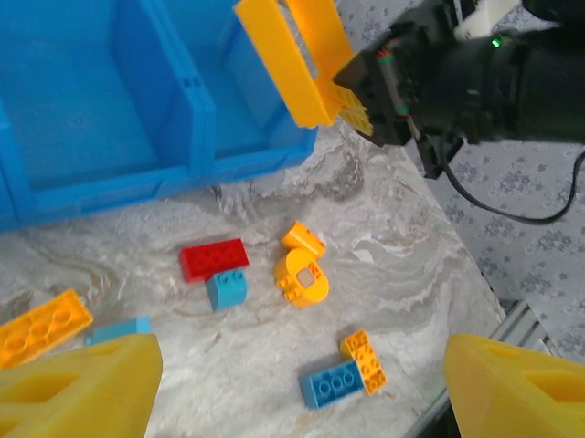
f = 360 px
**Question:** in gripper frame, up/down to the studded blue brick at [324, 388]?
[A] down 24.2cm [B] up 24.2cm
**Answer:** A

**Question:** Should the hand be moved left or right to match up with the studded blue brick at [324, 388]?
[A] left [B] right
**Answer:** B

**Question:** Still short of the light blue lego at [226, 286] after the jaws advance 43cm straight ahead?
[A] Yes [B] No
**Answer:** B

